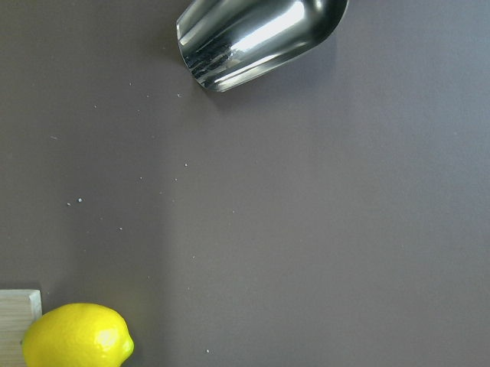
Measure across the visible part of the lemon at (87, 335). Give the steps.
True span ≈ 8.4 cm
Edges: (24, 335), (129, 335)
Span in pixels = 129 - 24 = 105 px
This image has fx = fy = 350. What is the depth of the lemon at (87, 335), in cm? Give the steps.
Depth = focal length * true span / span in pixels = 350 * 8.4 / 105 = 28.0 cm
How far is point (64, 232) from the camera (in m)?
0.331
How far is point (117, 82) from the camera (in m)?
0.319
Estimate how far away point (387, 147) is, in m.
0.331
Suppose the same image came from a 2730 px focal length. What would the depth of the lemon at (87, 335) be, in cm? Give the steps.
Depth = focal length * true span / span in pixels = 2730 * 8.4 / 105 = 218.4 cm
